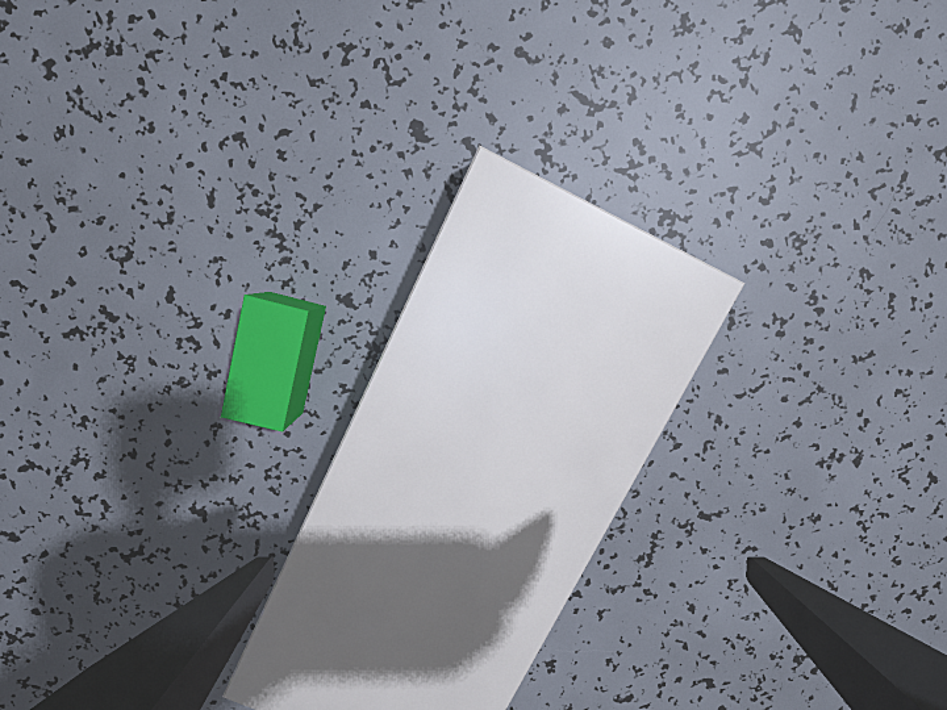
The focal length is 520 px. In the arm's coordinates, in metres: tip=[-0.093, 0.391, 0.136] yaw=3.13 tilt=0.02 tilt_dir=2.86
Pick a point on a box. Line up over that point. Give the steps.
Box: pixel (484, 454)
Spot straight below the gripper: (491, 450)
Error right in the image ~ -0.002 m
Error up in the image ~ -0.001 m
Image right, in the arm's axes = (cos(yaw), sin(yaw)) = (cos(3.13), sin(3.13)) = (-1.000, 0.012)
Image up, in the arm's axes = (-sin(yaw), cos(yaw)) = (-0.012, -1.000)
Move = error right * image right + error up * image up = -0.002 * (-1.000, 0.012) + (-0.001) * (-0.012, -1.000) = (0.002, 0.001) m
Target = tip + move = (-0.093, 0.391) + (0.002, 0.001) = (-0.091, 0.392) m
Distance to move = sqrt(0.002**2 + 0.001**2) = 0.002 m
Lined up before the move (within 0.02 m)? 0.002 < 0.02, so yes
